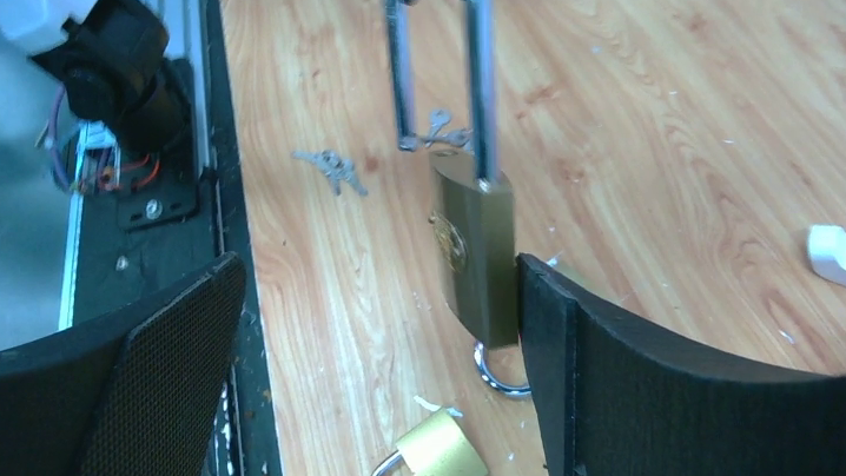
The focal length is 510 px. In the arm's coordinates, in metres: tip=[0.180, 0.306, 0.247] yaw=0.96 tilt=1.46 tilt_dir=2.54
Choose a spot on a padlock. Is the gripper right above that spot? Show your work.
Padlock: at (436, 451)
Going straight down, the gripper lands at: (415, 421)
Error right in the image ~ 0.014 m
Error up in the image ~ -0.021 m
Image right, in the arm's axes = (cos(yaw), sin(yaw)) = (cos(0.96), sin(0.96)) = (0.574, 0.819)
Image up, in the arm's axes = (-sin(yaw), cos(yaw)) = (-0.819, 0.574)
Move = error right * image right + error up * image up = 0.014 * (0.574, 0.819) + (-0.021) * (-0.819, 0.574) = (0.025, -0.001) m
New position = tip + move = (0.180, 0.306) + (0.025, -0.001) = (0.205, 0.305) m
Distance to move = sqrt(0.025**2 + (-0.001)**2) = 0.025 m
Lined up (within 0.02 m)? 0.025 >= 0.02, so no
